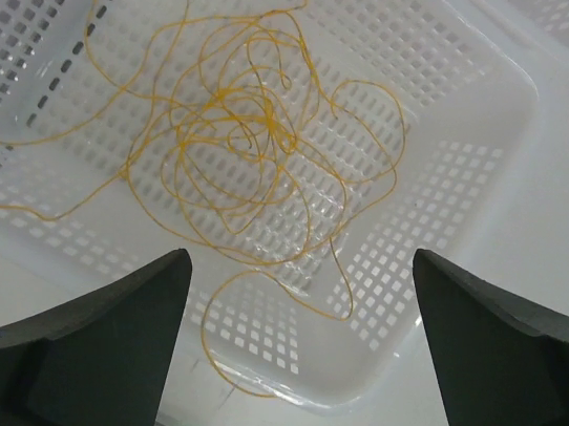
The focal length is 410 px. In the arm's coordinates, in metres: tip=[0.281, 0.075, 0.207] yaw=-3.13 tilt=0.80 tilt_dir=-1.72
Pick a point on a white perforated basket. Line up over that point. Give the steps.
White perforated basket: pixel (380, 25)
Spot straight below the gripper: (265, 207)
Offset right in the image ~ 0.081 m
Offset up in the image ~ 0.133 m
Image right, in the arm's axes = (cos(yaw), sin(yaw)) = (cos(-3.13), sin(-3.13)) = (-1.000, -0.012)
Image up, in the arm's axes = (-sin(yaw), cos(yaw)) = (0.012, -1.000)
Move = offset right * image right + offset up * image up = 0.081 * (-1.000, -0.012) + 0.133 * (0.012, -1.000) = (-0.079, -0.134) m
New position = tip + move = (0.281, 0.075) + (-0.079, -0.134) = (0.202, -0.059) m
Length of the move = sqrt((-0.079)**2 + (-0.134)**2) = 0.156 m
Already lined up (within 0.02 m)? 0.156 >= 0.02, so no
